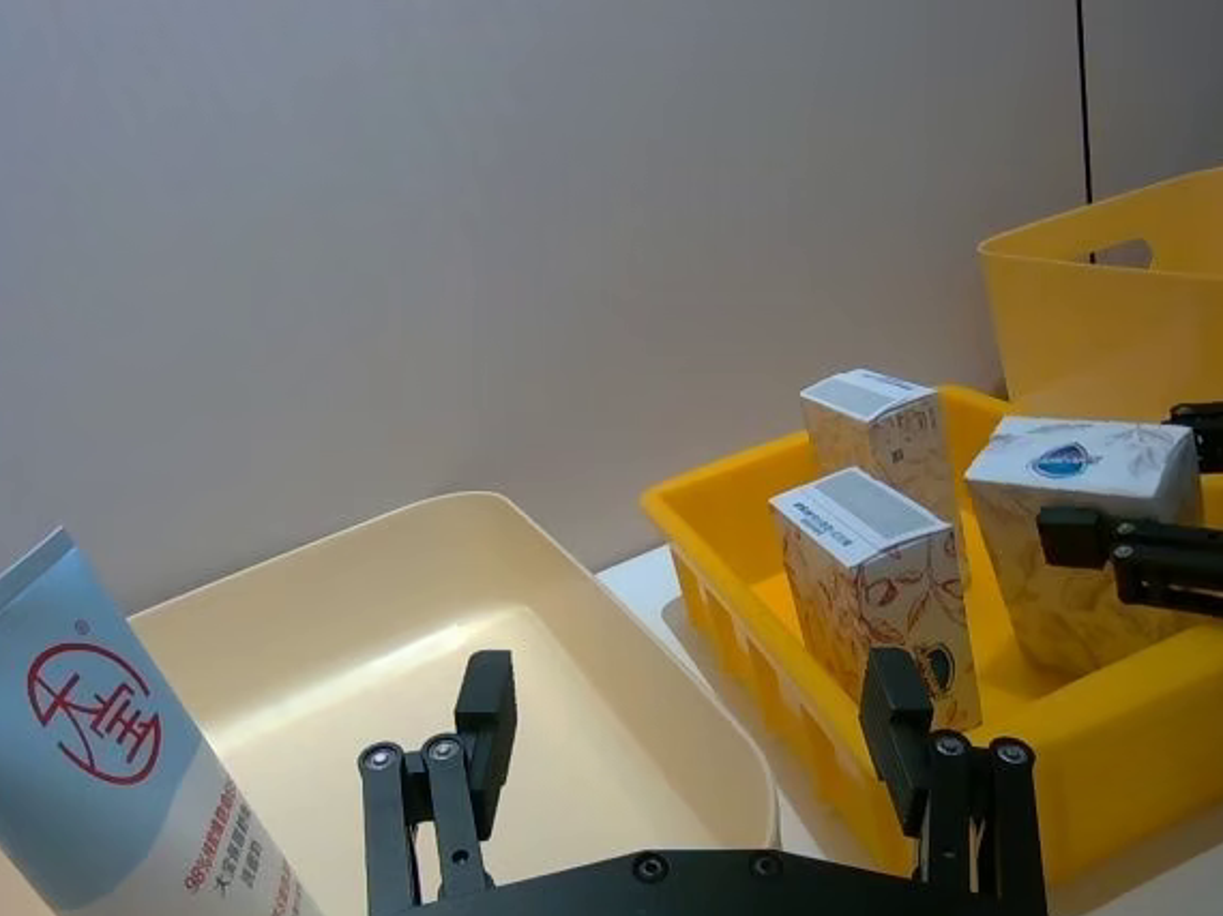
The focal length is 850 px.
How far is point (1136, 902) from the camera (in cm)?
24.2
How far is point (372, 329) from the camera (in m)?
0.432
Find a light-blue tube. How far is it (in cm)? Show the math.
Position in the image: (149, 837)
Edges: (33, 888), (220, 763)
Span in pixels = sqrt((220 - 33)^2 + (888 - 763)^2) = 225 px
Real span ≈ 5.3 cm
Depth = focal length * real span / span in pixels = 850 * 5.3 / 225 = 20.0 cm
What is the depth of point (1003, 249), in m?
0.527
